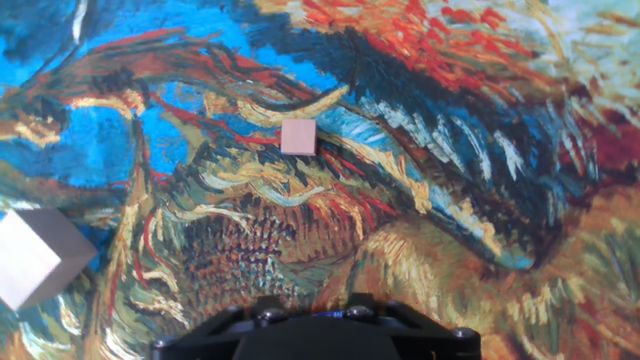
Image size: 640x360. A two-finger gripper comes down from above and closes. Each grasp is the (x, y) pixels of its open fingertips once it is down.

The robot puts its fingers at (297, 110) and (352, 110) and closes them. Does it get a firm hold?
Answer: No

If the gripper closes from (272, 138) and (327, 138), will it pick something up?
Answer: Yes

